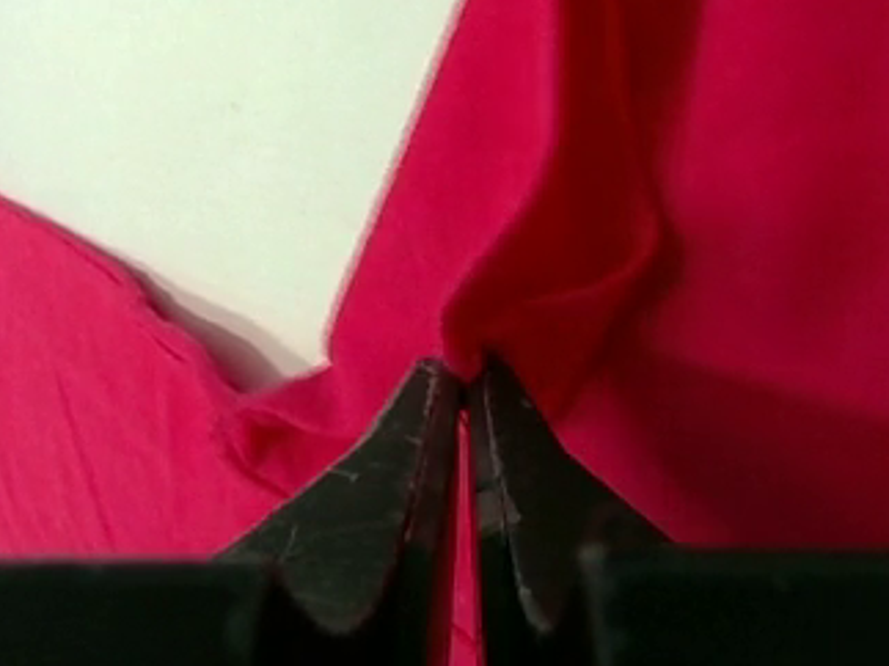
(1) Is the closest approach of the TCP's axis to the raspberry-red t-shirt seen at <884, 125> within 5 cm?
Solution: no
